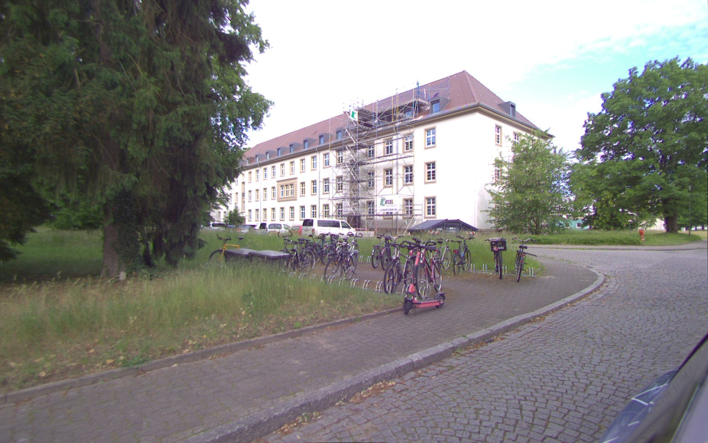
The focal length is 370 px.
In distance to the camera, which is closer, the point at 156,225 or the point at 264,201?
the point at 156,225

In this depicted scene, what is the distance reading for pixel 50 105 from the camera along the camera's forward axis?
5.25 metres

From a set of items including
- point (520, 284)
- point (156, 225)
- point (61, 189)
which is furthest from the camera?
point (156, 225)

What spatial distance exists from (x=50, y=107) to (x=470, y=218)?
3298cm

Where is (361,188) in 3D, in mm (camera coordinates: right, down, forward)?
(1518, -3420, 45579)

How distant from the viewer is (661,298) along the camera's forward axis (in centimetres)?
742

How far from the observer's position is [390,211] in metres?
42.2

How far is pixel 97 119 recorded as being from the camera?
586 centimetres

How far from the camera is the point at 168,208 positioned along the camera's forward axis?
1015cm

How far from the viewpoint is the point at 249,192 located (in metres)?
69.4

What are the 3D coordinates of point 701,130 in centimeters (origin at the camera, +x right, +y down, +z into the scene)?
(3418, -806, 3549)

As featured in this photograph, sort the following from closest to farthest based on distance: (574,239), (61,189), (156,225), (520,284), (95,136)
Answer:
(61,189), (95,136), (520,284), (156,225), (574,239)

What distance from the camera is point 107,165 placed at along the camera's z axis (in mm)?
7158

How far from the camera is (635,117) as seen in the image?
36438mm

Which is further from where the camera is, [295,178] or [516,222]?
[295,178]

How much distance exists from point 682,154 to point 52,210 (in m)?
51.6

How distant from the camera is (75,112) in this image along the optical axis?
5813 mm

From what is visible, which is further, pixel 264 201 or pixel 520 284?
pixel 264 201

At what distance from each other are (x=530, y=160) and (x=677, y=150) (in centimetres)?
1614

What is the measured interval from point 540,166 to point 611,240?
7.03 m

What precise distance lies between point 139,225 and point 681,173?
45.6 metres

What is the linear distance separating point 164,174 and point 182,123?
5.16 feet

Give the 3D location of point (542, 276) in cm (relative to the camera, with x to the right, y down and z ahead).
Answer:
(554, 163, 1048)
